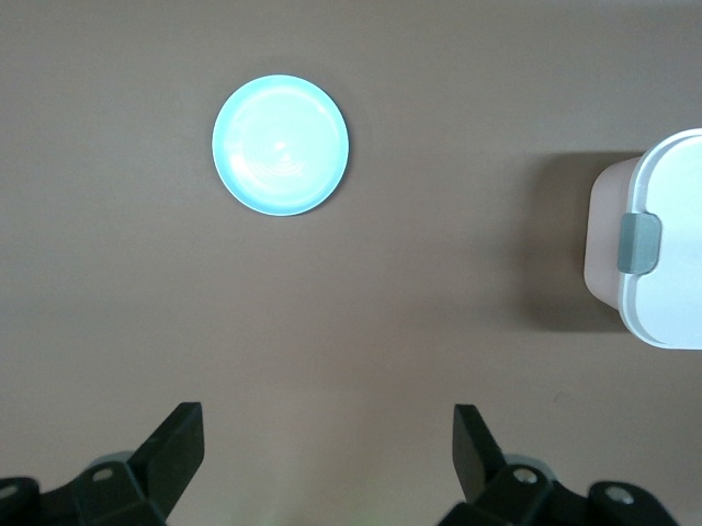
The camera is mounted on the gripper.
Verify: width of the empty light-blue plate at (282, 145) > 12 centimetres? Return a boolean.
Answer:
True
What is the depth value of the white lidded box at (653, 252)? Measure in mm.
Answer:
447 millimetres
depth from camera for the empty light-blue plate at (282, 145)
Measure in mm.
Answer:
582 millimetres
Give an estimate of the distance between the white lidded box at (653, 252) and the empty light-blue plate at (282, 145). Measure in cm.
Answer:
46.3 centimetres
